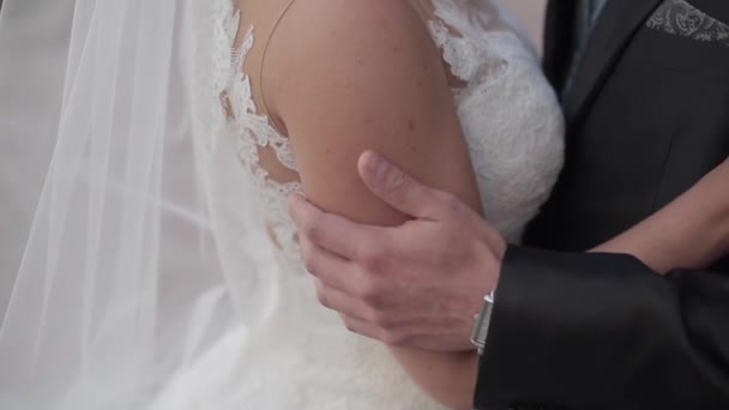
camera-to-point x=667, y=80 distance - 46 inches
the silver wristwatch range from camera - 40 inches
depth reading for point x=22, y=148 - 44 inches
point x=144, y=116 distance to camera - 43 inches
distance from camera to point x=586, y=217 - 48 inches
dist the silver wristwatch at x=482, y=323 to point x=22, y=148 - 16 inches
